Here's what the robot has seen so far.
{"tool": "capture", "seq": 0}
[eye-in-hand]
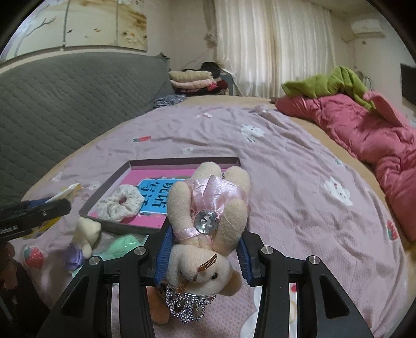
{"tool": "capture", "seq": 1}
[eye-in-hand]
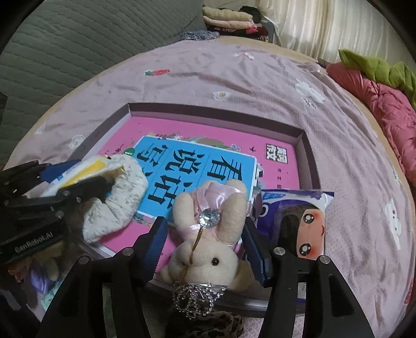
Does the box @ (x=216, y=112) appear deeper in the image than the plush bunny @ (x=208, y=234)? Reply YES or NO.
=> YES
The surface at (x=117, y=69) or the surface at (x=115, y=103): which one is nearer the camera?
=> surface at (x=115, y=103)
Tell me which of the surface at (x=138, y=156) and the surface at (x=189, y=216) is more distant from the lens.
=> surface at (x=138, y=156)
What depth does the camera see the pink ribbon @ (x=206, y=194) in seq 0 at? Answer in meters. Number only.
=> 0.107
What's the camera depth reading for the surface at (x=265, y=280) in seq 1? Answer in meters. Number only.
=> 0.062
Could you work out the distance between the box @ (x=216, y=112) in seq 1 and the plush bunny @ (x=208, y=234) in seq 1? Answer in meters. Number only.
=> 0.180
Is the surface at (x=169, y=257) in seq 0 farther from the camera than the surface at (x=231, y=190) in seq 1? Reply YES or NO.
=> NO
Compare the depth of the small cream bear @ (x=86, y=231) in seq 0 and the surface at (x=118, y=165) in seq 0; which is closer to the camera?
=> small cream bear @ (x=86, y=231) in seq 0
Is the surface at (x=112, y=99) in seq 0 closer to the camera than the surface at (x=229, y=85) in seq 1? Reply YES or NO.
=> NO
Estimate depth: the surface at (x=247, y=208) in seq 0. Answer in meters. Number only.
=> 0.097
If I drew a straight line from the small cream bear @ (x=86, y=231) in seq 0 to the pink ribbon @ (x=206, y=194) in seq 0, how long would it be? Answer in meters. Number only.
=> 0.227
